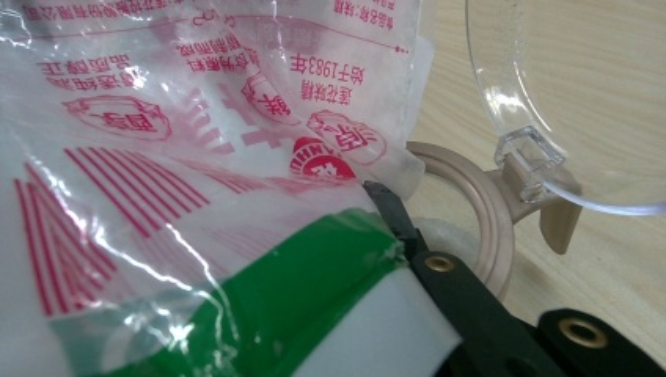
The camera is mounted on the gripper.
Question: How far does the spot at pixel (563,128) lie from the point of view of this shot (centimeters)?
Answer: Its depth is about 21.9 cm.

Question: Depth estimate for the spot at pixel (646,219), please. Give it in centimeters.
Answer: Close to 17.6 cm.

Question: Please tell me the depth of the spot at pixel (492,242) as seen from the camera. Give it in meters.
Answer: It's roughly 0.096 m from the lens.

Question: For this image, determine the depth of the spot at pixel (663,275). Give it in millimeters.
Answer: It's 161 mm away.

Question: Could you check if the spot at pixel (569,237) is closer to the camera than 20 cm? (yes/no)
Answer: Yes.

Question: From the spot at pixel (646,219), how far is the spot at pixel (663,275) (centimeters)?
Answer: Estimated: 3.0 cm.

